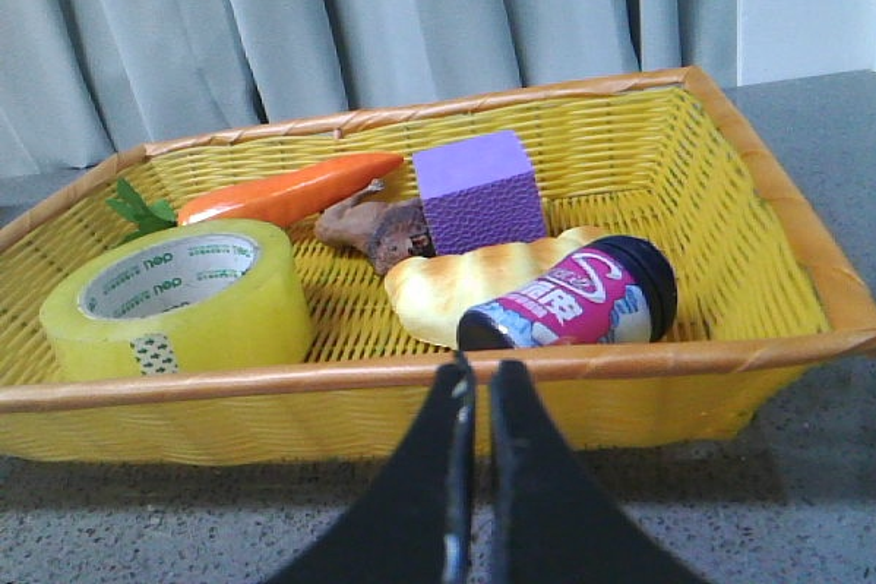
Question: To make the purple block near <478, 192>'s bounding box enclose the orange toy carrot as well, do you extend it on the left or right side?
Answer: left

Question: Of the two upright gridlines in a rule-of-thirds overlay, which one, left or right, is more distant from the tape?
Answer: right

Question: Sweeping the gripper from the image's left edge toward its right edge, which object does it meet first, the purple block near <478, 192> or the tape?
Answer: the tape

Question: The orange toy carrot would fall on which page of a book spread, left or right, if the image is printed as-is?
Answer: left

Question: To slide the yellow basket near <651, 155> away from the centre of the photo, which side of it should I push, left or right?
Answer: left

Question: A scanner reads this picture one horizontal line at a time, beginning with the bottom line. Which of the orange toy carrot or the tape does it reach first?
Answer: the tape

